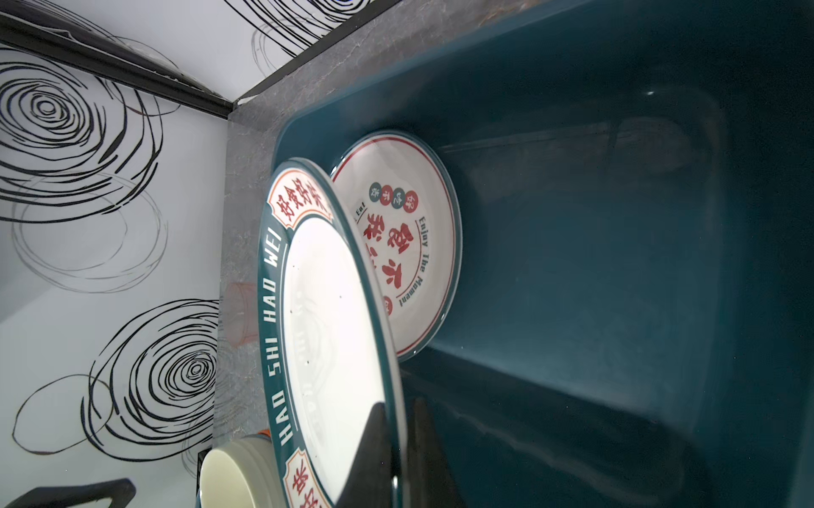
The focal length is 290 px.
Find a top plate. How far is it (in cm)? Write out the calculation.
Pixel: (394, 187)
Edge pixels: (373, 133), (443, 319)
Span in pixels = sqrt((443 - 373)^2 + (319 - 133)^2) = 199 px
Actual span ≈ 16.9 cm
Depth = focal length * actual span / span in pixels = 290 * 16.9 / 199 = 24.6 cm
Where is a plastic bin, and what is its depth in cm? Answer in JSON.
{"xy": [611, 373], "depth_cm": 16.5}
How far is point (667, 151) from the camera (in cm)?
15.0
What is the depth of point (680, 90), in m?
0.15
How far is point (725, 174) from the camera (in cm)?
13.4
